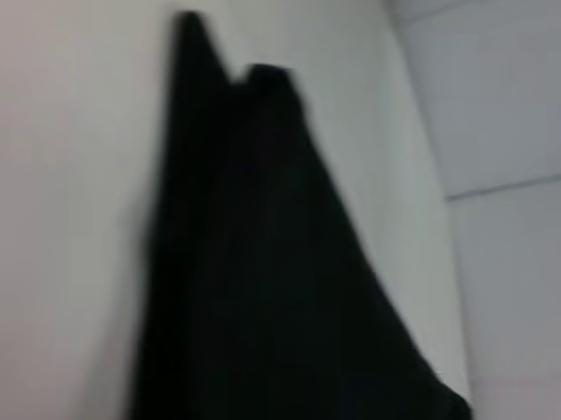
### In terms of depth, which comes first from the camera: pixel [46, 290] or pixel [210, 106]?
pixel [46, 290]

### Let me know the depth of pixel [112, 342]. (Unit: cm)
20cm

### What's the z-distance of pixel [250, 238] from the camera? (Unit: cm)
29cm

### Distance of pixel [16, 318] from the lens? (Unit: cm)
16cm

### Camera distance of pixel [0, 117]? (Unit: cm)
18cm

